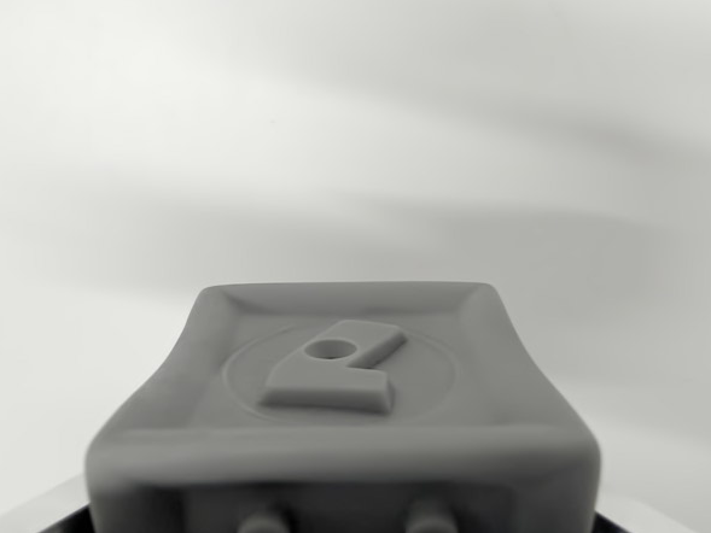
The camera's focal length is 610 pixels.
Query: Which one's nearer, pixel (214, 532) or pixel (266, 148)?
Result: That's pixel (214, 532).
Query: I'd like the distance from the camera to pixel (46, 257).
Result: Somewhere near 21.6 cm.
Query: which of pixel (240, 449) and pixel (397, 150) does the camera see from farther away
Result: Pixel (397, 150) is farther.
